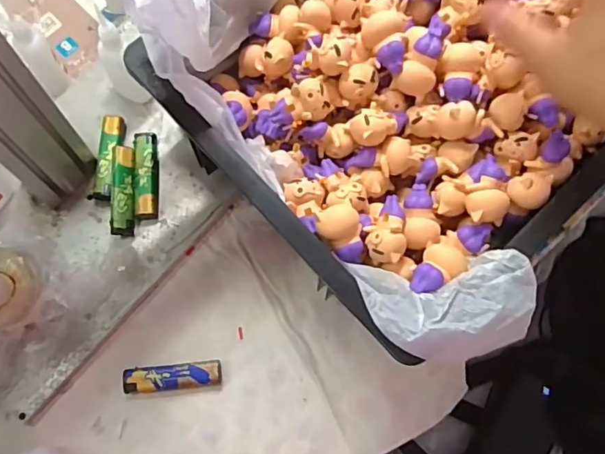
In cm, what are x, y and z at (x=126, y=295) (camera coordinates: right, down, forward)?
(-15.1, 5.9, 43.3)

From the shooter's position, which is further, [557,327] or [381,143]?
[557,327]

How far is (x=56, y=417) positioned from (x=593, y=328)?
1.937ft

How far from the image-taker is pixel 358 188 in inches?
15.33

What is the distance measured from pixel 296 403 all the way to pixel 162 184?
0.225m

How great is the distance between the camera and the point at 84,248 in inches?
17.42

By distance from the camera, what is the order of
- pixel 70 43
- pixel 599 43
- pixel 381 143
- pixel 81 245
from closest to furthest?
pixel 599 43
pixel 381 143
pixel 81 245
pixel 70 43

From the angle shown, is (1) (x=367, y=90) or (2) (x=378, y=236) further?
(1) (x=367, y=90)

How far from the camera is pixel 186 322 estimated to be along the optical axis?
1.423 feet

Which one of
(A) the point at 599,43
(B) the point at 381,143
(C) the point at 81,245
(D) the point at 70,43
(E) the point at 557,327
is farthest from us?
(E) the point at 557,327

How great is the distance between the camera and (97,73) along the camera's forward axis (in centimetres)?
50.2

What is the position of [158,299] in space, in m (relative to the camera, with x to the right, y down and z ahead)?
(-0.125, 0.063, 0.438)

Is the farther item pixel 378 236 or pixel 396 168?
pixel 396 168

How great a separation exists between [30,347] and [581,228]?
2.044 ft

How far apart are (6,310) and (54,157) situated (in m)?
0.131

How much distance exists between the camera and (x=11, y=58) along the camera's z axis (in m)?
0.339

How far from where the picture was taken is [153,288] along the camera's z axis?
1.439 ft

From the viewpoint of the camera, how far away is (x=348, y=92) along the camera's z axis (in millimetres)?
408

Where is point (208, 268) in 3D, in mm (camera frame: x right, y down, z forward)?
(-83, 37, 452)

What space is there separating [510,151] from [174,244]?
0.902 feet

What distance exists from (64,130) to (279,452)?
31.1 cm

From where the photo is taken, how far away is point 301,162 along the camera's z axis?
418 millimetres

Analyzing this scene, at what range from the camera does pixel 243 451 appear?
39.8cm
